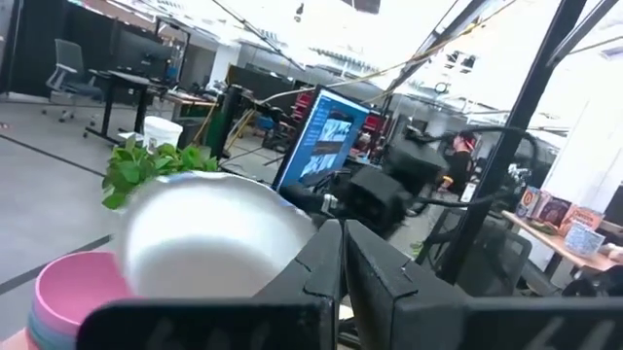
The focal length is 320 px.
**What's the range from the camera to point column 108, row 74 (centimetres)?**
396.8

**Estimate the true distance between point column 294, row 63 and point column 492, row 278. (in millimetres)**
4264

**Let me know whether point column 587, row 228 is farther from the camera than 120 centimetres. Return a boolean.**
True

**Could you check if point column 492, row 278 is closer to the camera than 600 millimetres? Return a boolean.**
False

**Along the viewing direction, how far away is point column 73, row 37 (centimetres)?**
425.0

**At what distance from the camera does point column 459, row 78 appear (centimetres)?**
455.8

